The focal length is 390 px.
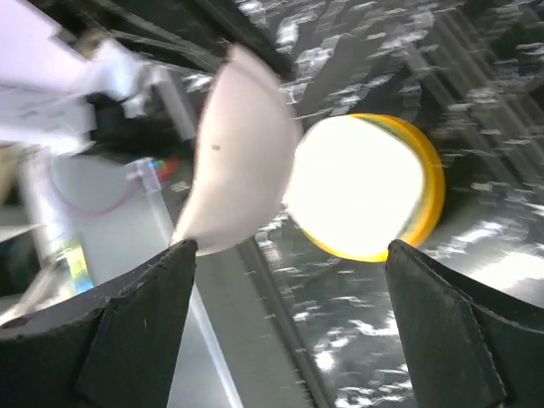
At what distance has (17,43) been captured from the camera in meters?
0.711

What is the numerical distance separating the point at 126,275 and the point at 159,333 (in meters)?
0.021

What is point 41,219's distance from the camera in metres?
0.973

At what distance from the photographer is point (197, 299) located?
59.0cm

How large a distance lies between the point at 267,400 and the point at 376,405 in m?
0.156

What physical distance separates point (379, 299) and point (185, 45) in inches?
13.05

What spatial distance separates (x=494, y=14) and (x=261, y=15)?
0.284m

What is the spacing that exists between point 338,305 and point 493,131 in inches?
9.44

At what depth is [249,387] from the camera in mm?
523

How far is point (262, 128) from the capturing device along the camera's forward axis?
144 millimetres

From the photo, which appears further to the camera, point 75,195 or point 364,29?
point 75,195

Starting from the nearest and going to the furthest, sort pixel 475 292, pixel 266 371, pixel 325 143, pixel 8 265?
1. pixel 475 292
2. pixel 325 143
3. pixel 266 371
4. pixel 8 265

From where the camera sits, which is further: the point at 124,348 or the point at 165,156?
the point at 165,156

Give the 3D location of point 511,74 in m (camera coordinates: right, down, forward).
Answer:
(0.205, -0.110, 0.318)

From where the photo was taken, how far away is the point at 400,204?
0.290 meters

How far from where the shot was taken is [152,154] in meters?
0.584

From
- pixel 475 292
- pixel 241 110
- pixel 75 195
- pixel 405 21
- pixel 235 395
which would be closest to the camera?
pixel 475 292

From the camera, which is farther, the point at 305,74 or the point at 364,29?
the point at 305,74

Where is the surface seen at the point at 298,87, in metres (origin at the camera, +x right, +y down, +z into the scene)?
(0.032, -0.140, 0.465)

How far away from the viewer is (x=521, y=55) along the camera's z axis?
12.30 inches

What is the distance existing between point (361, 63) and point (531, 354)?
397 mm

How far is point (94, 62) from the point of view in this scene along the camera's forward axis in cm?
78.9

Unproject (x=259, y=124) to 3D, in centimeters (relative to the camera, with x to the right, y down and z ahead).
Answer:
(-0.4, -2.9, 14.3)
